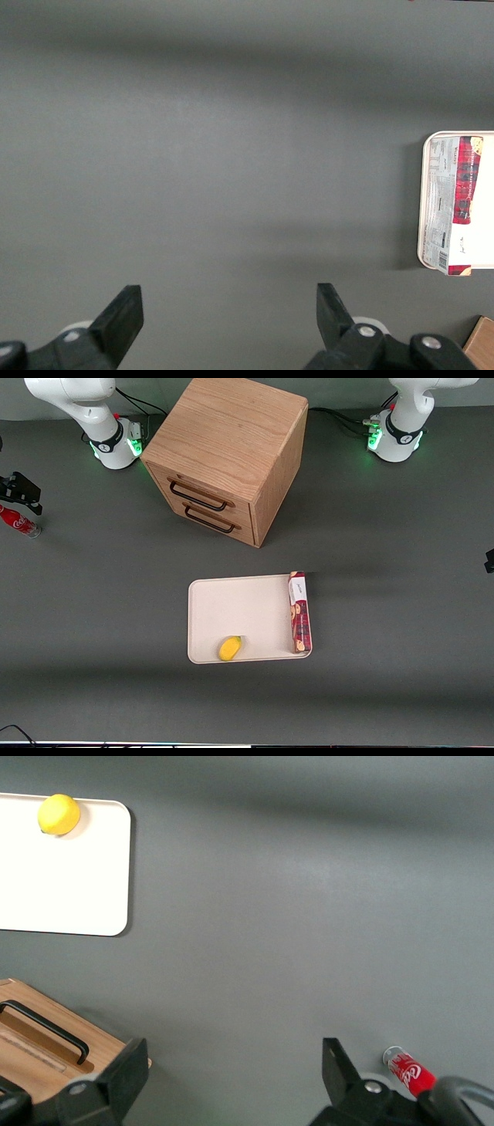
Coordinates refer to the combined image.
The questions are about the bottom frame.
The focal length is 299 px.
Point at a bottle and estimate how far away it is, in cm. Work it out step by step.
Position in the image: (409, 1071)
Edge pixels: (399, 1079), (417, 1061)
Size in pixels = √((417 − 399)² + (1079 − 1061)²) = 25 px
Actual size ≈ 4.8 cm
Distance from the camera = focal length × actual size / size in pixels = 299 × 4.8 / 25 = 57.4 cm
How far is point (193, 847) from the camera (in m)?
0.59
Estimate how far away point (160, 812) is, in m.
0.58
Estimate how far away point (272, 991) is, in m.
0.61
